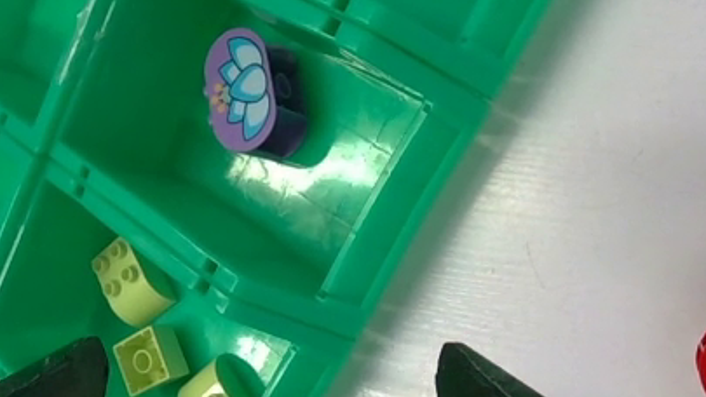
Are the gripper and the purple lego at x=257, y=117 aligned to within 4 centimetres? no
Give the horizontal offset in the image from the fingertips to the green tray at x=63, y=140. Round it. left by 11 centimetres
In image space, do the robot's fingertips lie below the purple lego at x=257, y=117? yes
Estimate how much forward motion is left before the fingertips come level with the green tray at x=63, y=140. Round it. 19 centimetres
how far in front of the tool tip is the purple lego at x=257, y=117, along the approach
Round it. 19 centimetres
